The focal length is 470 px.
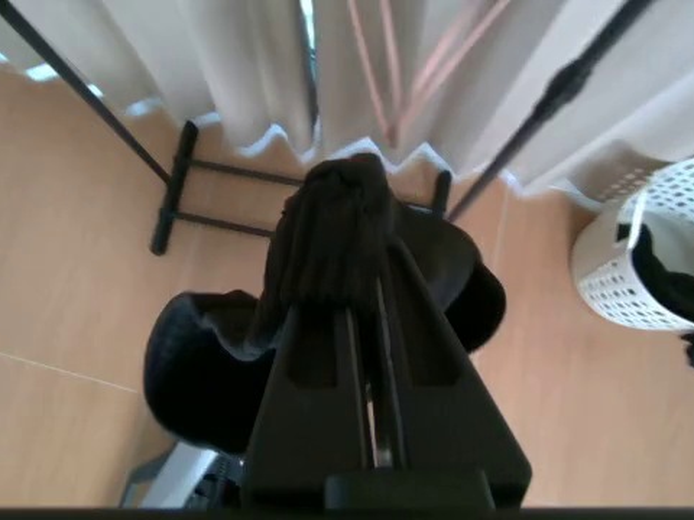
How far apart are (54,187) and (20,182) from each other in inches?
4.25

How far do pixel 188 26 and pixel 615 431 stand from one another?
139.8cm

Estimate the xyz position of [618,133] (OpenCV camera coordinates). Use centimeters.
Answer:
(56.4, -26.4, 101.0)

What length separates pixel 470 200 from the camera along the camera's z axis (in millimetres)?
960

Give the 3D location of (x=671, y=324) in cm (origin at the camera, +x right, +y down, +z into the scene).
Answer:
(69.2, 13.8, 103.8)

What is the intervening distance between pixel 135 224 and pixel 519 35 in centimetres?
109.4

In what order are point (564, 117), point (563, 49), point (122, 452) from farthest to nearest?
point (122, 452) > point (564, 117) > point (563, 49)

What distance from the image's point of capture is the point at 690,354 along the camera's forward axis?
3.533ft

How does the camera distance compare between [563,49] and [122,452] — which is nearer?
[563,49]

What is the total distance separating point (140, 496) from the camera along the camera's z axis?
1.000 m

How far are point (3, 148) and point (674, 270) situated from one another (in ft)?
6.501

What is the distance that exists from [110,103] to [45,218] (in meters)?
0.402

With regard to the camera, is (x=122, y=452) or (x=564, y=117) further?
(x=122, y=452)

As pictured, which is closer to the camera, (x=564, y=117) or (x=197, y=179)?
(x=564, y=117)

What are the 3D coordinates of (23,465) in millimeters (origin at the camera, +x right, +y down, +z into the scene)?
(-868, 554, 1205)

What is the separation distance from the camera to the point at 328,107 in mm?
1077

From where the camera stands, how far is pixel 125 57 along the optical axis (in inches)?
46.05

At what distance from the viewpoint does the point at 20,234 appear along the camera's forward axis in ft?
4.371

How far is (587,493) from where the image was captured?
4.065 feet

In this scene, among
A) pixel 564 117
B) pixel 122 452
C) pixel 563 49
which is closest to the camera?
pixel 563 49

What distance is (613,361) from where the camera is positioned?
129.6 centimetres

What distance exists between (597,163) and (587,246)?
0.678 ft

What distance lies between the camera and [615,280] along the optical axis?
1.088 meters
